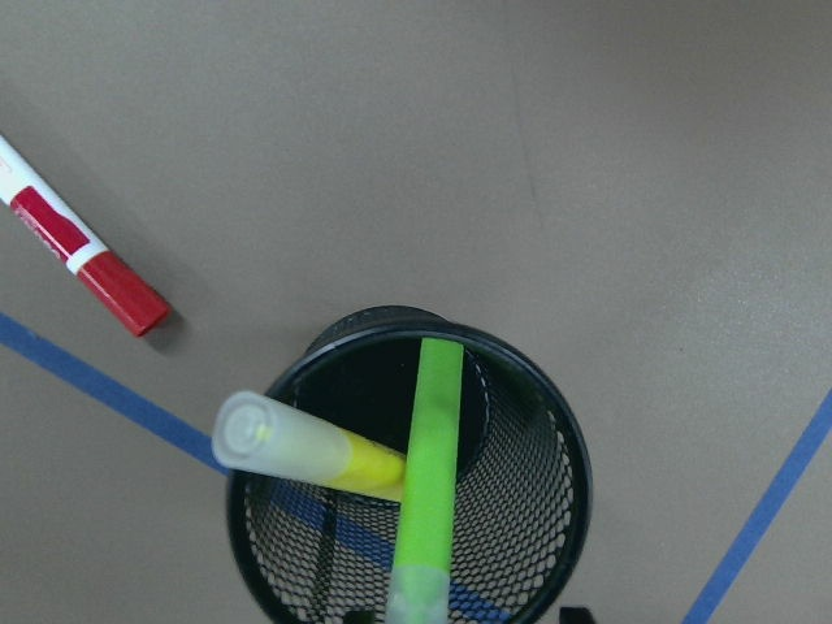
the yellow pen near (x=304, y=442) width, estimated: 1.5 centimetres
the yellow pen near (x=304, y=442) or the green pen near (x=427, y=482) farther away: the green pen
